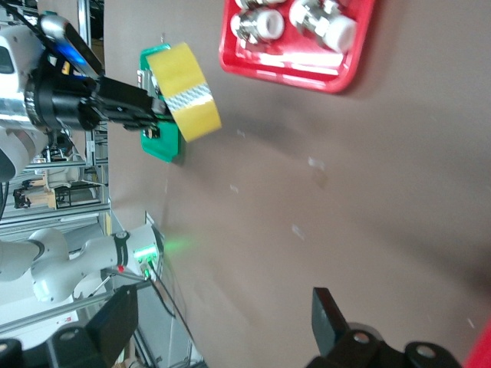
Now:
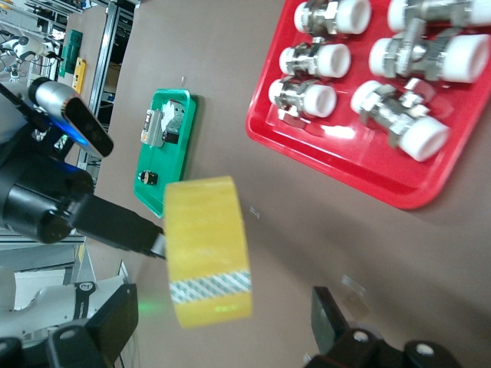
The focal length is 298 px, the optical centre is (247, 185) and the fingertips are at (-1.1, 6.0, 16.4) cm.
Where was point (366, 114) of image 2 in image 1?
[301, 26]
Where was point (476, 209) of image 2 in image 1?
[382, 80]
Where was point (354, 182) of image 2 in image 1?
[302, 84]
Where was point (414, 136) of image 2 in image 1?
[332, 33]
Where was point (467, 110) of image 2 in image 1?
[365, 4]
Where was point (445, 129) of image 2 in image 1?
[353, 23]
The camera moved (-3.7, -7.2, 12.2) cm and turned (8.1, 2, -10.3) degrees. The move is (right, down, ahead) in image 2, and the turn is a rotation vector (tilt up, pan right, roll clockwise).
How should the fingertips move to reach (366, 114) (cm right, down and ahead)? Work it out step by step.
Match in image 1: (301, 26)
Lens distortion: small
With the camera's turn undone = (301, 26) rotated by (-8.1, -2, 10.3) degrees = (310, 88)
Parallax in x = 310 − 366 = -56 px
Pixels from centre = 310 − 247 = 63 px
Depth = (focal length × move right − pixels from centre × move ahead) / parallax = (298 × (-3.7) − 63 × 12.2) / (-56) = (-1102.6 − 768.6) / (-56) = -1871.2 / (-56) = 33.4 cm
Right of the camera = (x − centre x) × depth / focal length = (366 − 247) × 33.4 / 298 = 13.3 cm
Down from the camera = (y − centre y) × depth / focal length = (114 − 185) × 33.4 / 298 = -8.0 cm
Offset = (right, down, depth) − fingertips = (13.3, -8.0, 33.4) − (-1.1, 6.0, 16.4) = (14.4, -14.0, 17.0) cm
Between the fingers? no
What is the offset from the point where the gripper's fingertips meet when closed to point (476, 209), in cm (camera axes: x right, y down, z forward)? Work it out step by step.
Match in image 1: (382, 80)
Lens distortion: small
With the camera's turn undone = (382, 80) rotated by (-8.1, -2, 10.3) degrees = (378, 150)
Parallax in x = 378 − 476 = -98 px
Pixels from centre = 378 − 247 = 131 px
Depth = (focal length × move right − pixels from centre × move ahead) / parallax = (298 × (-3.7) − 131 × 12.2) / (-98) = (-1102.6 − 1598.2) / (-98) = -2700.8 / (-98) = 27.6 cm
Right of the camera ≈ 21.5 cm
Down from the camera ≈ 2.3 cm
Offset = (right, down, depth) − fingertips = (21.5, 2.3, 27.6) − (-1.1, 6.0, 16.4) = (22.6, -3.7, 11.2) cm
Between the fingers? no
